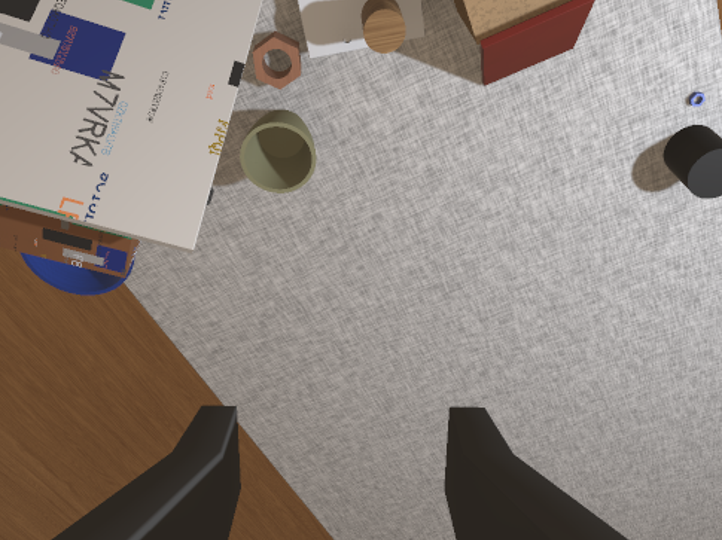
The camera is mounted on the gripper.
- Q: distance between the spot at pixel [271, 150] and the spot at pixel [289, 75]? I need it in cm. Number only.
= 6.6
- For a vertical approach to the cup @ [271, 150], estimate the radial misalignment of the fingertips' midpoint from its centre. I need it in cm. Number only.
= 9.5
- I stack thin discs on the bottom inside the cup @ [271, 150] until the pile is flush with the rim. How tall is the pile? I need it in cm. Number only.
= 4.2
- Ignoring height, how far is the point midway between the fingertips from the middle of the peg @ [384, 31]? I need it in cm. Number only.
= 3.1
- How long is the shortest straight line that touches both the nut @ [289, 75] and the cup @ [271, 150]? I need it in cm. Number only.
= 1.6
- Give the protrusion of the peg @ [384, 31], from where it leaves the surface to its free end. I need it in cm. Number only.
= 4.2
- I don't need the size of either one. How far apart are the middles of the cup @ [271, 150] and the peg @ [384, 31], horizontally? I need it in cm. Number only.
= 11.7
